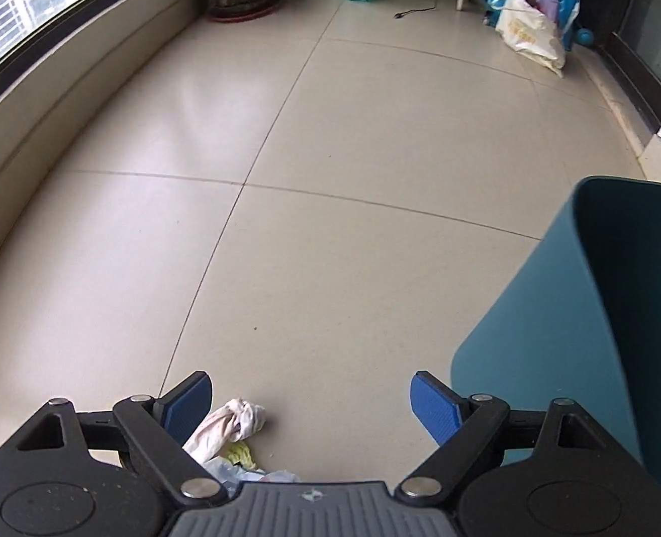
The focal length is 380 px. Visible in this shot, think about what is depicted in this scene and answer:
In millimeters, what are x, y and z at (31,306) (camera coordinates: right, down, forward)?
(-465, 54, 453)

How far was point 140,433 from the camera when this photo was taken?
0.073 metres

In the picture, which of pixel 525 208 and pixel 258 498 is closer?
pixel 258 498

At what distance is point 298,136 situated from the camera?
64.2 centimetres

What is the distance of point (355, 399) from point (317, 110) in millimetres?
532

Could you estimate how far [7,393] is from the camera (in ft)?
1.233

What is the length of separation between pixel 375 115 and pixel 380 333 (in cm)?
43.7

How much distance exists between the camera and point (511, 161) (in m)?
0.630

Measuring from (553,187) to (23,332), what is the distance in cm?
93.0

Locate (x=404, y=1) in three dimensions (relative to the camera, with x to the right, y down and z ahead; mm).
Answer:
(273, -955, 1087)

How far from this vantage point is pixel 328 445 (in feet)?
1.249

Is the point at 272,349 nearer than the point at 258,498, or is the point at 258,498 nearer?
the point at 258,498

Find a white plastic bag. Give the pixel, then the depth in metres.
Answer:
(529, 30), 0.817 metres

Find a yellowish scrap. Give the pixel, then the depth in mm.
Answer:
[240, 452], 363 mm

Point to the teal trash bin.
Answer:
(566, 330)

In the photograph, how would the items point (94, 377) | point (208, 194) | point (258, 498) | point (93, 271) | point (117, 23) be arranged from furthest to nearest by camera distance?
point (117, 23)
point (208, 194)
point (93, 271)
point (94, 377)
point (258, 498)

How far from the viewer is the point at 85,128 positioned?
2.239 feet

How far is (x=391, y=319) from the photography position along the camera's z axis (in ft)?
1.516

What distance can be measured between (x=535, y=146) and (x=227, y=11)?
94.0cm

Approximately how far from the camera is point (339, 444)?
381 millimetres

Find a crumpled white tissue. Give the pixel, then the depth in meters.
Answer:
[229,422], 0.361 meters
